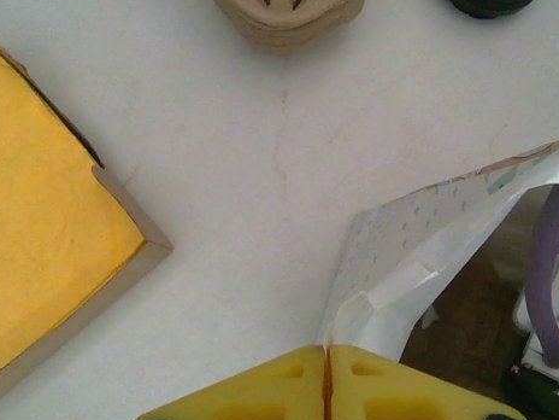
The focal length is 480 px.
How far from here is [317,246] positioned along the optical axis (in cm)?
34.7

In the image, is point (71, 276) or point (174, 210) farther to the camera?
point (174, 210)

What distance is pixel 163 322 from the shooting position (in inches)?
13.42

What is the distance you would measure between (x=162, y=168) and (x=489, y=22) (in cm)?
28.8

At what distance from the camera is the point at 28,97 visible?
34.2 cm

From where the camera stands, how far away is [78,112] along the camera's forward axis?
366mm

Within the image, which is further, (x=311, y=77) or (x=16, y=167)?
(x=311, y=77)

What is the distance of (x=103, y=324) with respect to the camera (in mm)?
342

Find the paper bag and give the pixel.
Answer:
(416,229)

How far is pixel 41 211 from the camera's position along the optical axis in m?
0.331

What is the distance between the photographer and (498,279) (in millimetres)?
303

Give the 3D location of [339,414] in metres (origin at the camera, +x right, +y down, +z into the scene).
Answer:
(0.008, 0.028, 0.066)

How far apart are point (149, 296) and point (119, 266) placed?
5.7cm

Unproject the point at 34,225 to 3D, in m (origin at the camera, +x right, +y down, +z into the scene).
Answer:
(-0.163, 0.010, 0.329)

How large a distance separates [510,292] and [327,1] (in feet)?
0.728

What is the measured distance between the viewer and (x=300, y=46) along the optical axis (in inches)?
12.84

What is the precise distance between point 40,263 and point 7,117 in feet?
0.345

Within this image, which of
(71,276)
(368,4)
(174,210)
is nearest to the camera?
(71,276)
